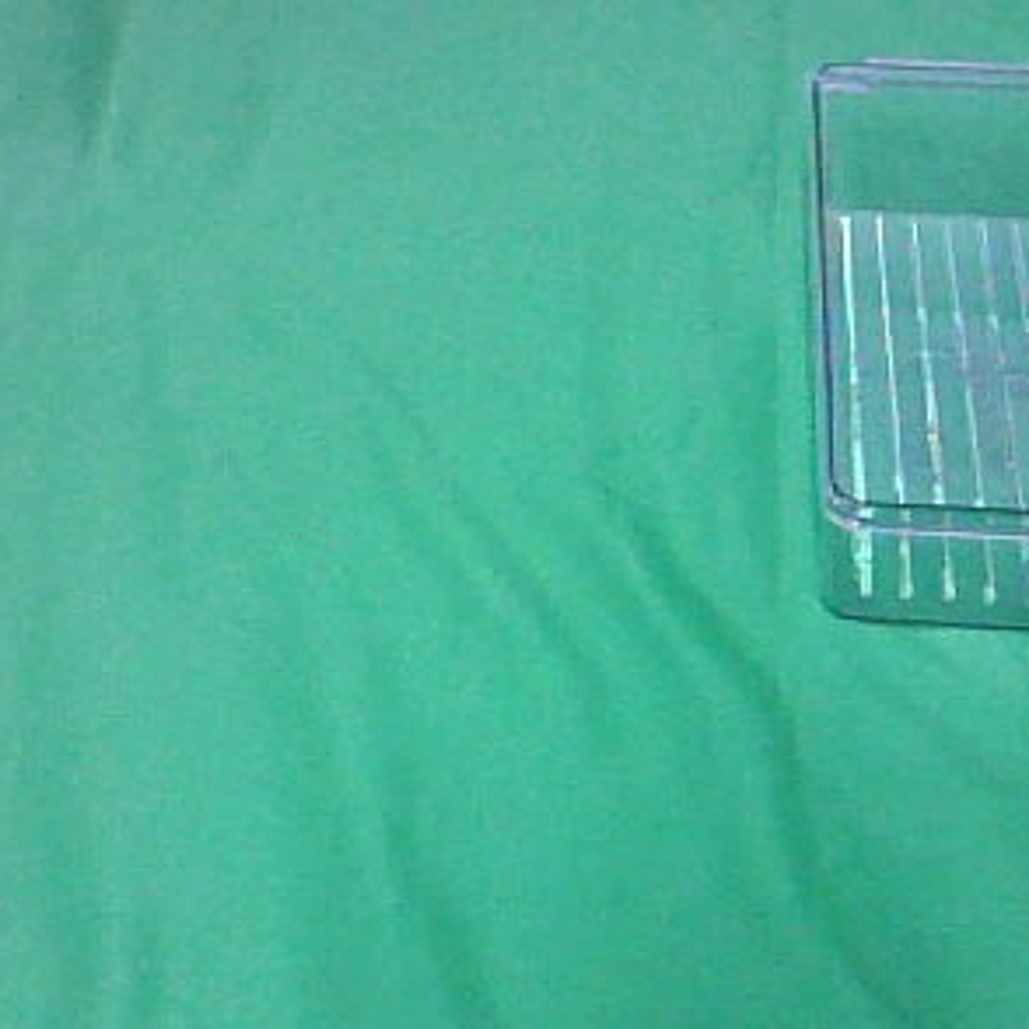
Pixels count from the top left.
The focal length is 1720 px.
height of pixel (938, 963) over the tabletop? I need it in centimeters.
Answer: 0 cm
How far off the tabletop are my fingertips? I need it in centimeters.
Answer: 25 cm
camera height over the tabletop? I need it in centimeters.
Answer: 36 cm
